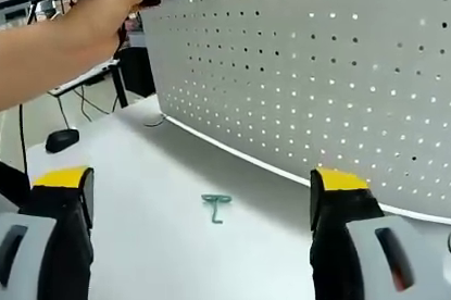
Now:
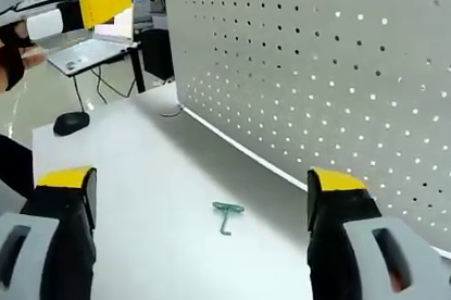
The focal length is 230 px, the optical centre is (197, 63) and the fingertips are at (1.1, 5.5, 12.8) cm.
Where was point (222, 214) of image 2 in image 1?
[212, 206]
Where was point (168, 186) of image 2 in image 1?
[158, 187]
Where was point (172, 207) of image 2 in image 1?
[163, 204]
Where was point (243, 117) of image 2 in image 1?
[224, 118]
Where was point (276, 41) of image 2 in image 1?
[254, 45]
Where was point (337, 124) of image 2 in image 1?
[321, 115]
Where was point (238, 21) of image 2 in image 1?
[215, 30]
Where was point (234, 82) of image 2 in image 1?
[210, 86]
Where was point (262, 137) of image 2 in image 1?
[252, 138]
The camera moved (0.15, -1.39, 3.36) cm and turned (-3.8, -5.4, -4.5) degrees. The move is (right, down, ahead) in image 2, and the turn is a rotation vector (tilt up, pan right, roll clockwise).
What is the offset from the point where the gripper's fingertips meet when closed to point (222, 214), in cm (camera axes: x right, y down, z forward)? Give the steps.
Match in image 1: (212, 206)
Lens distortion: too large to triangulate
Depth by eye ~ 26.6 cm
Right of the camera ~ 3.5 cm
Down from the camera ~ 20.8 cm
From the fingertips = (right, down, depth) - fingertips = (3.5, 20.8, 26.6) - (1.1, 5.5, 12.8) = (2.4, 15.3, 13.8) cm
Between the fingers? no
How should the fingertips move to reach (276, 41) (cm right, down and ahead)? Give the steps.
Match in image 1: (254, 45)
Lens distortion: small
Without the rotation = (254, 45) rotated by (3.8, 5.4, 4.5) degrees = (280, 34)
Parallax in y = 34 - 41 = -7 px, too small to triangulate
Depth by eye ~ 27.6 cm
Right of the camera ~ 9.9 cm
Down from the camera ~ -2.7 cm
From the fingertips = (right, down, depth) - fingertips = (9.9, -2.7, 27.6) - (1.1, 5.5, 12.8) = (8.8, -8.2, 14.8) cm
Between the fingers? no
